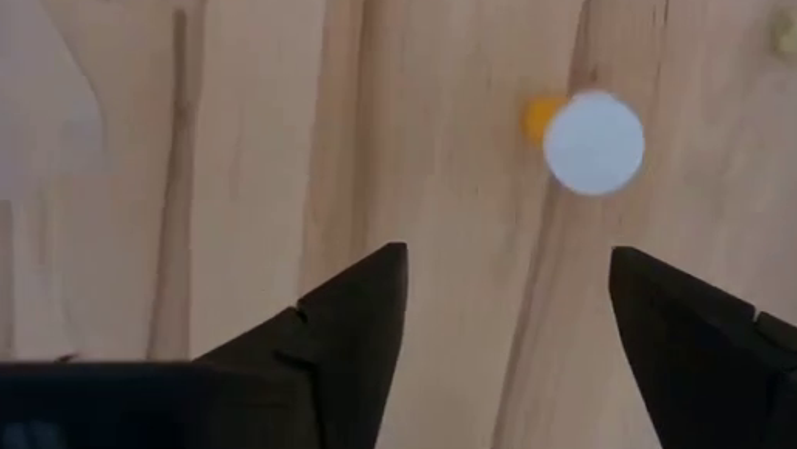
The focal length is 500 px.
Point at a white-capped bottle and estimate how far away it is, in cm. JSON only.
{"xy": [591, 143], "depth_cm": 13.5}
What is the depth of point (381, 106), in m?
0.189
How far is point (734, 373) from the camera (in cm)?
6.6
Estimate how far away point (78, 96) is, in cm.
18.1
